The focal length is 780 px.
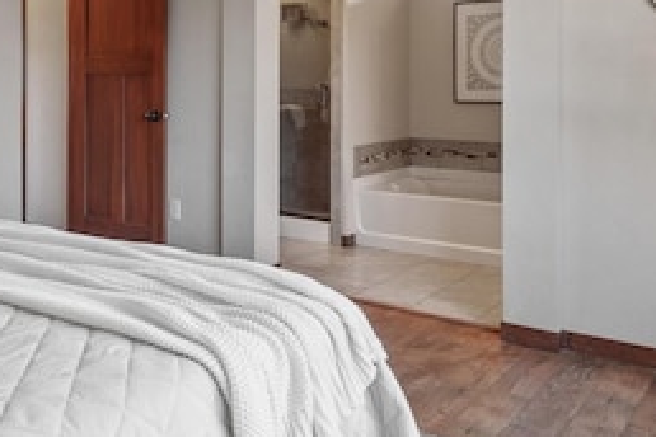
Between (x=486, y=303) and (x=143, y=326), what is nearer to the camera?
(x=143, y=326)

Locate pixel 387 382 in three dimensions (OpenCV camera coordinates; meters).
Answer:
(0.10, 0.27, 1.42)

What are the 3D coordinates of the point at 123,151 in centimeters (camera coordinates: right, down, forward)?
(-126, -42, 468)

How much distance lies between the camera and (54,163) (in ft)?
17.4

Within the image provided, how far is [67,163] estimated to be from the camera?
4975mm

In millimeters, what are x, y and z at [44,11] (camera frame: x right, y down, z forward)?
(-2050, -1489, 5321)

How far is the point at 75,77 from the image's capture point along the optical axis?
15.8 ft

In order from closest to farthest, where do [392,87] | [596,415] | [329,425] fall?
[329,425] < [596,415] < [392,87]

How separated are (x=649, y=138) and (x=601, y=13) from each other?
518 mm

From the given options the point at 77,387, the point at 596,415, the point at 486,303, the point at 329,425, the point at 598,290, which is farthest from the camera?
the point at 486,303

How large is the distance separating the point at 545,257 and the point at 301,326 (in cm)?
229

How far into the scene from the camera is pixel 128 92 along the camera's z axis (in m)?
4.62

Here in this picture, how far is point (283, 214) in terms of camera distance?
5.70 metres

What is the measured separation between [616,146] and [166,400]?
2.60m

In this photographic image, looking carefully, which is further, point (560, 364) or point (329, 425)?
point (560, 364)

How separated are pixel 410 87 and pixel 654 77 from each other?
3151mm

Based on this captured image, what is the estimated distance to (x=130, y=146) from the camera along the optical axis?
4.65 m

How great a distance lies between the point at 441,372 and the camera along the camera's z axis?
3144 mm

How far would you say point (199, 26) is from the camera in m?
4.35

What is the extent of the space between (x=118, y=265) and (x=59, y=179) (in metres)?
4.00

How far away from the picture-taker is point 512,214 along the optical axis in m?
3.44

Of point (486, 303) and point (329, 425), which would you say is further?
point (486, 303)

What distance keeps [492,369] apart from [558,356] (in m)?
0.34
